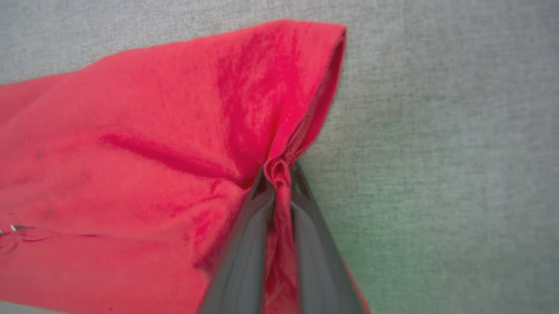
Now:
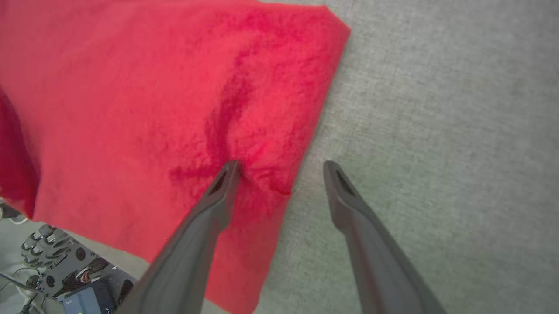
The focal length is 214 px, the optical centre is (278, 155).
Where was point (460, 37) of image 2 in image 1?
[157, 17]
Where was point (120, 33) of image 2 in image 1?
out of view
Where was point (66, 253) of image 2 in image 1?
out of view
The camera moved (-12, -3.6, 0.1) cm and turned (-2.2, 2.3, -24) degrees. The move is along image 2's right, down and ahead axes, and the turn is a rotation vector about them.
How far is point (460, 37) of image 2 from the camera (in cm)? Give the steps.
In image 1: (157, 17)
Lens distortion: too large to triangulate
Depth by eye: about 9.9 cm
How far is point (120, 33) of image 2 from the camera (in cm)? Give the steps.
In image 1: out of view, so can't triangulate
Depth by eye: about 12.9 cm
